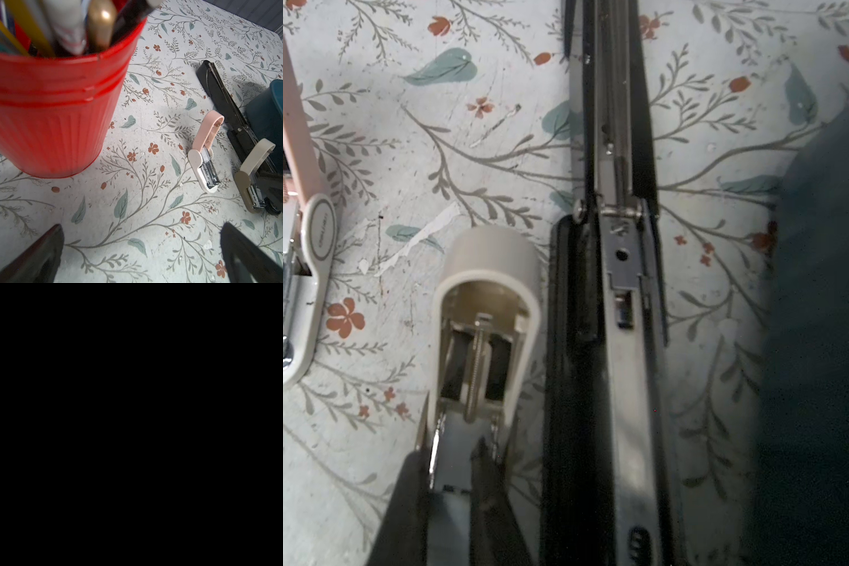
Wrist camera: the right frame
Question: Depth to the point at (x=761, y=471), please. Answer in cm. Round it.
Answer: 14cm

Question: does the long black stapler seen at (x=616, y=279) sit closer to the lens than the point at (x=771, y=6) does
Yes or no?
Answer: yes

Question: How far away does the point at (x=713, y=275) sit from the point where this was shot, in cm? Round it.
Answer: 16cm

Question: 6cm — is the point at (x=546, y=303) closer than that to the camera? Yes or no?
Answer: no

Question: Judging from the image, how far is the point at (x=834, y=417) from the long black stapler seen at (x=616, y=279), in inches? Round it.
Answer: 2in

